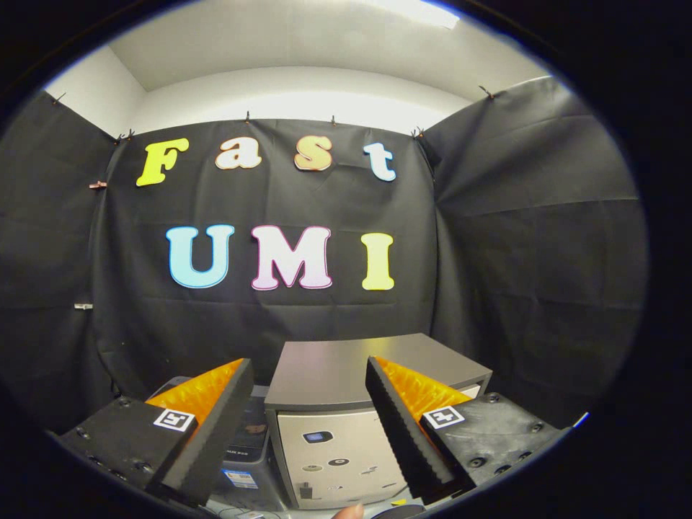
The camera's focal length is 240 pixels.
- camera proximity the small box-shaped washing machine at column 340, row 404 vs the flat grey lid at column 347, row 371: the small box-shaped washing machine
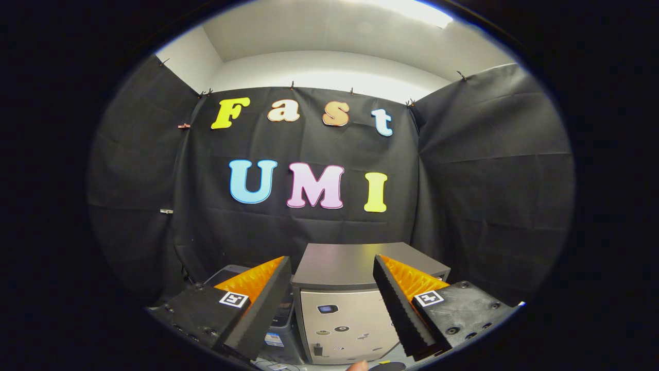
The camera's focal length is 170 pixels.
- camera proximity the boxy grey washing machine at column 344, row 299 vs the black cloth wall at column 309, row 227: the boxy grey washing machine
